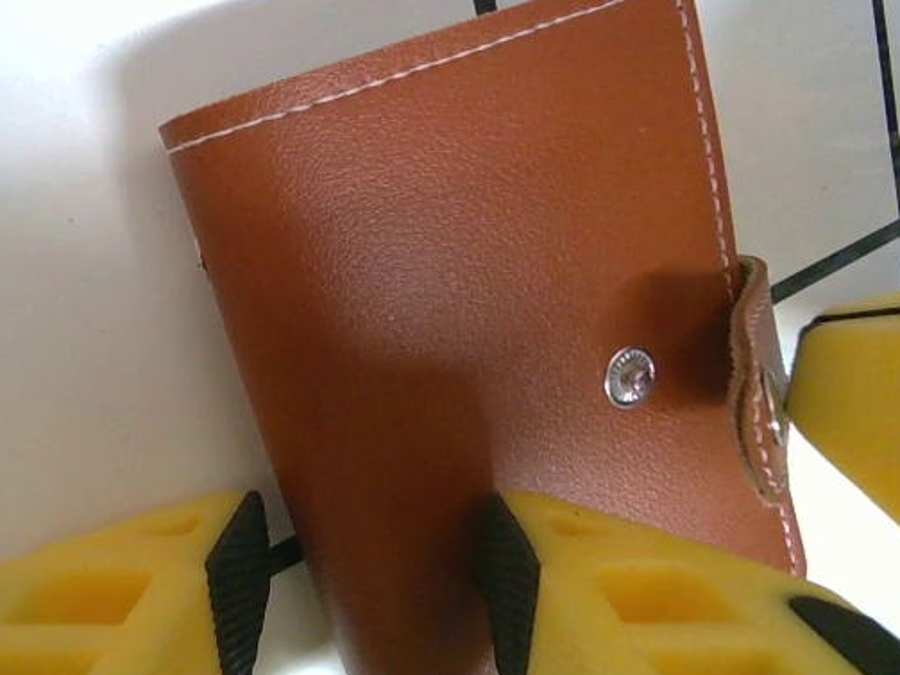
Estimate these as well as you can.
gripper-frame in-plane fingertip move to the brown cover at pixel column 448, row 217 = 9 millimeters right and 40 millimeters up.
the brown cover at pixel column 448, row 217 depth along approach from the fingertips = 9 millimeters.
